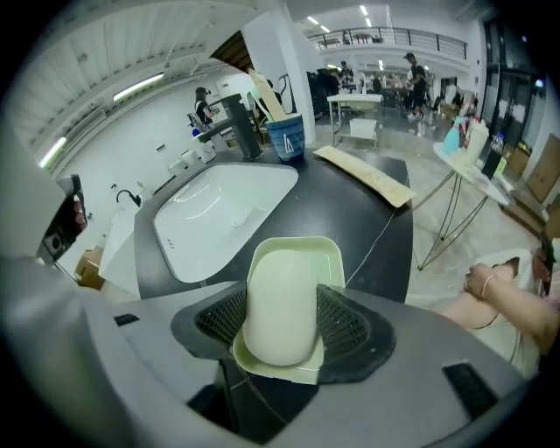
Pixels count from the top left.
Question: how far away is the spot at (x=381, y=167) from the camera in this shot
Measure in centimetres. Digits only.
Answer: 20.9

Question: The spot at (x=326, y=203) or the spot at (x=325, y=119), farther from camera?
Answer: spot at (x=325, y=119)

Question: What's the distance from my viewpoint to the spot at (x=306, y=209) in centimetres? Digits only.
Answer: 18.9

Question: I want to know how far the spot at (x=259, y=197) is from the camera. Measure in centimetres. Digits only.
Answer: 24.4

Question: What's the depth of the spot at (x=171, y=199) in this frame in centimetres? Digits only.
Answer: 38.3

